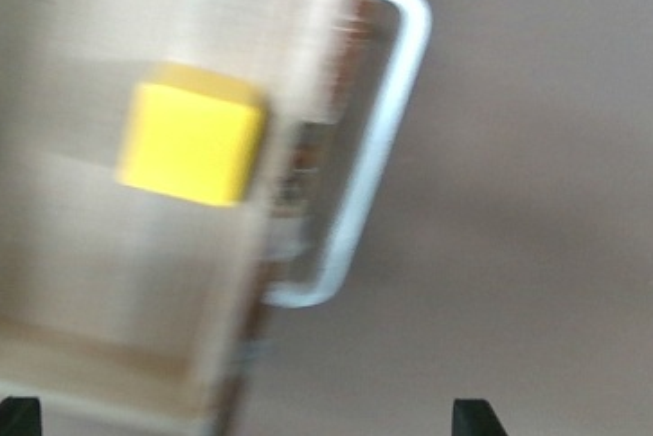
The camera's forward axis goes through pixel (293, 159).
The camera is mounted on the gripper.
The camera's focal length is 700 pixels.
Input: Give the handle's location relative to the fingertip point as (x, y, z) in cm; axes follow the camera with x right, y down, z forward.
Output: (8.1, -12.7, 29.4)
